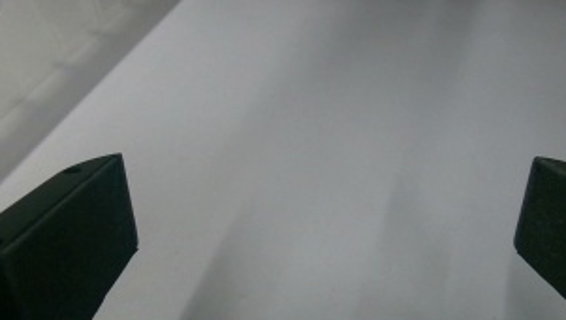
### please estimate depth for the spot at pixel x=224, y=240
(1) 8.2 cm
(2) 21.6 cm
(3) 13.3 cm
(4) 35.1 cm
(3)

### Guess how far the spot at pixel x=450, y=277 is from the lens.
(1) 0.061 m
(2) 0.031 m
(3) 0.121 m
(3)

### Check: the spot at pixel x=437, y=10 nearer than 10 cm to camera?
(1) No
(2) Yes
(1)

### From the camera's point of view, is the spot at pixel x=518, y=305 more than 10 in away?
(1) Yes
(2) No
(2)

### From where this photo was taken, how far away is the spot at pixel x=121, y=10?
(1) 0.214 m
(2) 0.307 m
(1)

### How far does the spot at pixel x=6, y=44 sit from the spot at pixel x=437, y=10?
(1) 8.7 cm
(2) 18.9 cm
(2)

